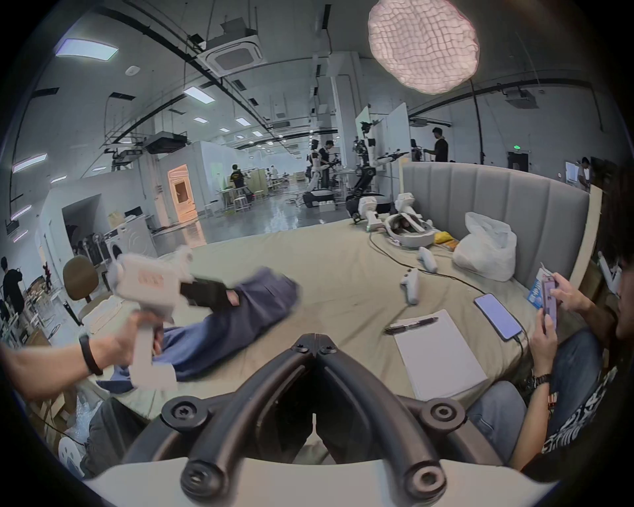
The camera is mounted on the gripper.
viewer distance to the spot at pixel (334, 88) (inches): 174.3
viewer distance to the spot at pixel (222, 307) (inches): 12.1
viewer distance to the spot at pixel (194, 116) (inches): 192.6
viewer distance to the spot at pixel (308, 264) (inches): 29.0
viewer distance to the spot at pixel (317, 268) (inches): 27.5
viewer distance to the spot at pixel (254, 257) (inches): 34.2
